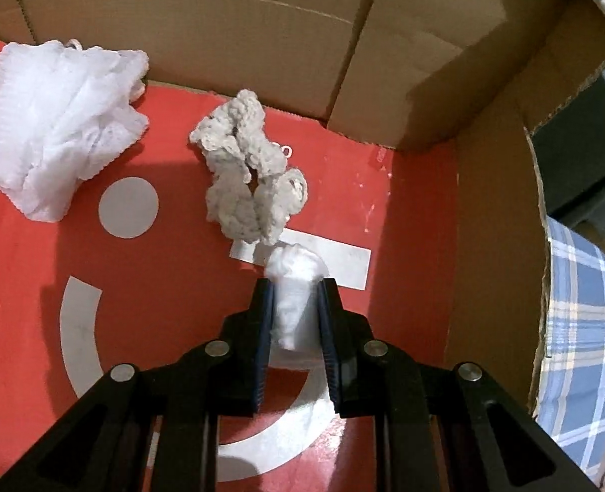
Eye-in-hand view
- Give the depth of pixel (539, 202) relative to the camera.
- Maybe 8.1 cm.
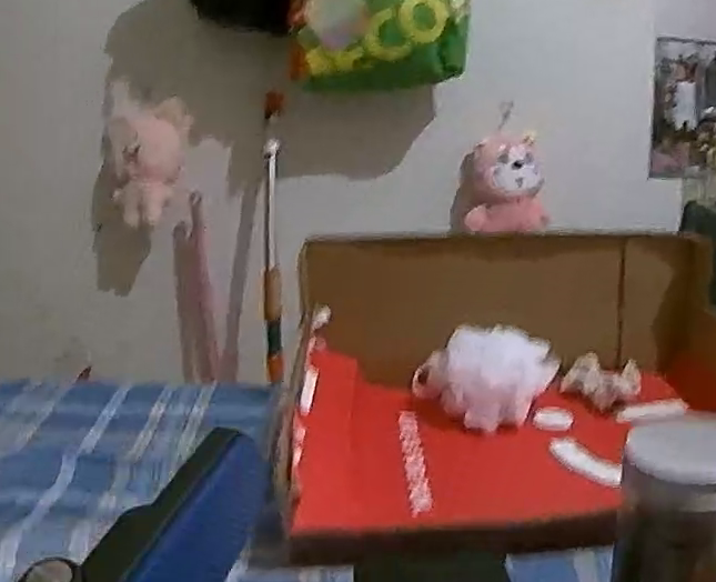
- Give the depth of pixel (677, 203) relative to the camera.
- Maybe 140.5 cm.
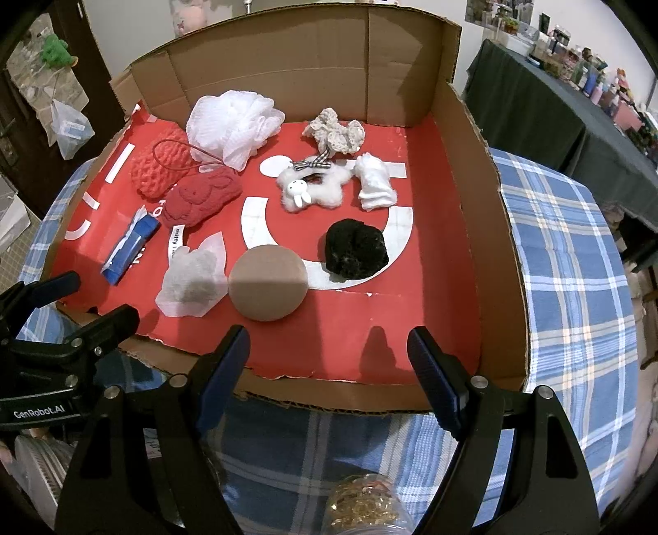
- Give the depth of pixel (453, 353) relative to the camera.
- Maybe 13.1 cm.
